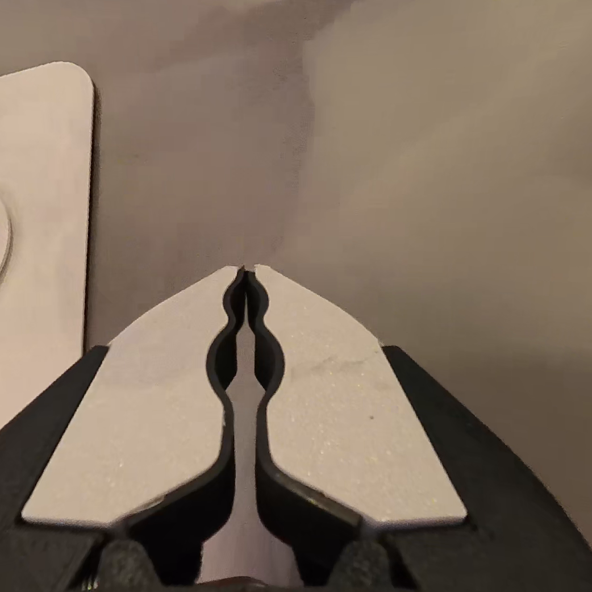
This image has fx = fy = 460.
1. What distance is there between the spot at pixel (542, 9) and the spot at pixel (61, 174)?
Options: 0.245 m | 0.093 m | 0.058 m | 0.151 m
0.245 m
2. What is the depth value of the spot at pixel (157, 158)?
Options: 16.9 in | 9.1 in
9.1 in
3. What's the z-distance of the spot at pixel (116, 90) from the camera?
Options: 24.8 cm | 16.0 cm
24.8 cm
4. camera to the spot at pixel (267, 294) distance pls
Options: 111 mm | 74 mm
111 mm
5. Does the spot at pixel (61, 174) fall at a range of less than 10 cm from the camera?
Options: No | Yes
No
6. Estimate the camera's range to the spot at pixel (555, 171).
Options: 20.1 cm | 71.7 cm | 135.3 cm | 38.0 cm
20.1 cm
